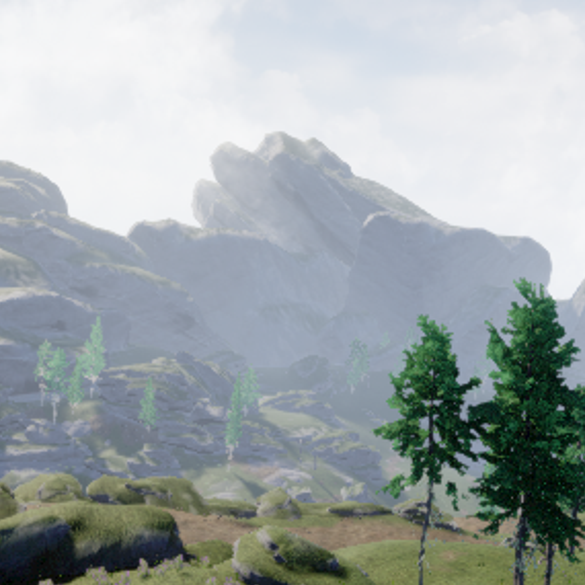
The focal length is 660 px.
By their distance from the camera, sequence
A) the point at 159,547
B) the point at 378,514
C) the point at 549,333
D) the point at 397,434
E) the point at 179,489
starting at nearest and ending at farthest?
the point at 549,333
the point at 397,434
the point at 159,547
the point at 179,489
the point at 378,514

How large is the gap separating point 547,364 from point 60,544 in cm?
2472

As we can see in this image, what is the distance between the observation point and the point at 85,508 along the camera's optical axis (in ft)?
117

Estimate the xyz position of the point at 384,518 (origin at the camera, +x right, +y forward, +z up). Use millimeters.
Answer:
(8641, 68754, -21521)

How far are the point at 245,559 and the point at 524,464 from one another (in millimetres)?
12648

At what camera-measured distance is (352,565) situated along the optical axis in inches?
1241

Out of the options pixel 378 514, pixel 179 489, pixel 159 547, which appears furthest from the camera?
pixel 378 514

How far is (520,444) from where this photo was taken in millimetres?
28461

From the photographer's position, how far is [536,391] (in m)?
28.4

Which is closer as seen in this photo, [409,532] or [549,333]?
[549,333]

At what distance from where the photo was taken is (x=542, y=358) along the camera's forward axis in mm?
28095

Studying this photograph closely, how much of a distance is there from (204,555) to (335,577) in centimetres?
769

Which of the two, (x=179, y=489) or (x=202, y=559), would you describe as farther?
(x=179, y=489)

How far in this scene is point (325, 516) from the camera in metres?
67.7

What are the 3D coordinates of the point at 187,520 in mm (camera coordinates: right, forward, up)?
(-9162, 58724, -18960)

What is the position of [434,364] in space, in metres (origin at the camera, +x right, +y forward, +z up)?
(5.94, 29.37, -2.92)

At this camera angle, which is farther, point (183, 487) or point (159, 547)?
point (183, 487)

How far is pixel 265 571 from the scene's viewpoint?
1184 inches

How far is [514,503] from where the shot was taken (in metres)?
29.2

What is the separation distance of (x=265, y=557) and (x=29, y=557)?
40.0ft

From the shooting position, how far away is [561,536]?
91.5 ft

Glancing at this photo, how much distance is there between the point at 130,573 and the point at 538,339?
2137cm

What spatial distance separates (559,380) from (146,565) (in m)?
19.8
